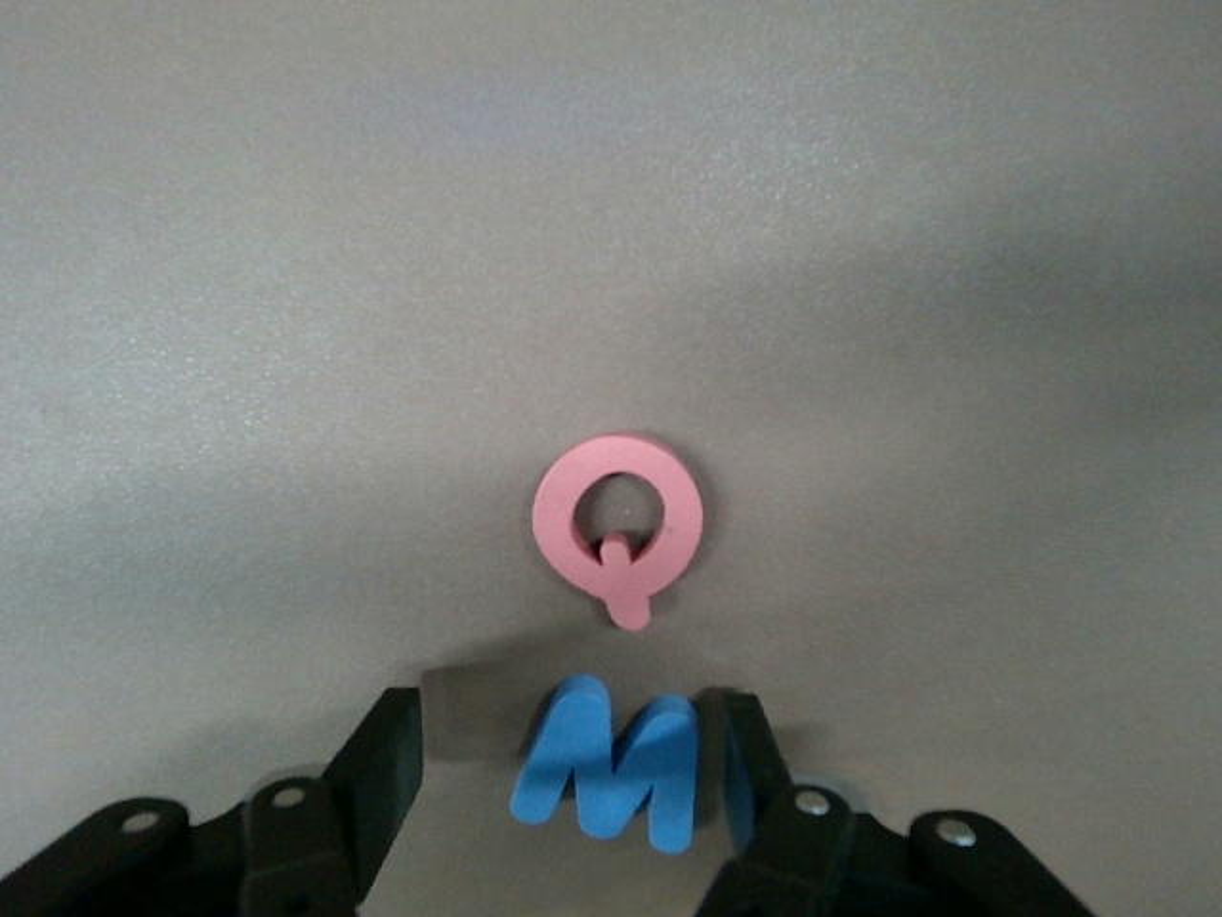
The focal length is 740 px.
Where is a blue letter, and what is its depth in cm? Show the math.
Position in the image: (652, 763)
Opposite edges: (533, 743), (696, 779)
Apparent span = √((696 - 533)² + (779 - 743)²) = 167 px
Actual span ≈ 3.4 cm
Distance = focal length × actual span / apparent span = 740 × 3.4 / 167 = 15.1 cm
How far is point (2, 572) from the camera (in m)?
0.152
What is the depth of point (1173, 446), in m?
0.147
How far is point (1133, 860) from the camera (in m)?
0.161
